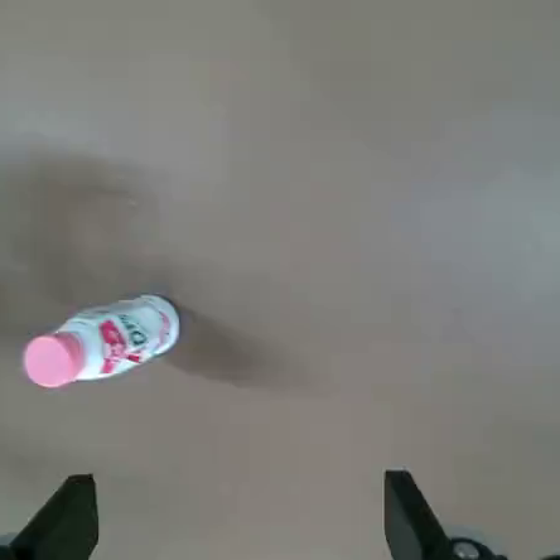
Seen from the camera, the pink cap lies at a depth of 354 millimeters.
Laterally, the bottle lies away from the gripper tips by 123 millimeters left.
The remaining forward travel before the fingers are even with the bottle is 244 millimeters.
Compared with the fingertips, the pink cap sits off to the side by 152 millimeters left.
